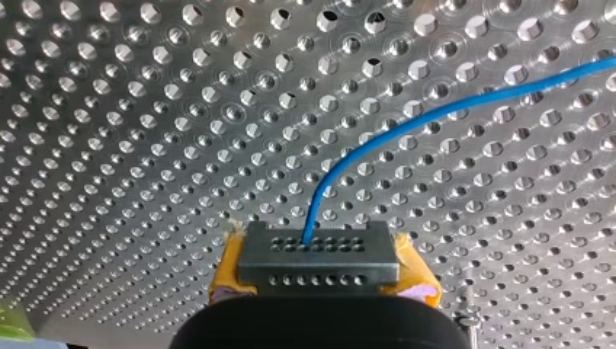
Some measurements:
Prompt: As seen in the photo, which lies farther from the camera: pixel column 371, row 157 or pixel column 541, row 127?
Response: Pixel column 371, row 157.

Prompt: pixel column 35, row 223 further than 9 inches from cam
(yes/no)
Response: Yes.

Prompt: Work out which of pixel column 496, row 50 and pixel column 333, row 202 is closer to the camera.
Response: Pixel column 496, row 50.

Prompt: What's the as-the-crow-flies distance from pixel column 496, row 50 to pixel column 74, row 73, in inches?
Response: 8.0 inches.

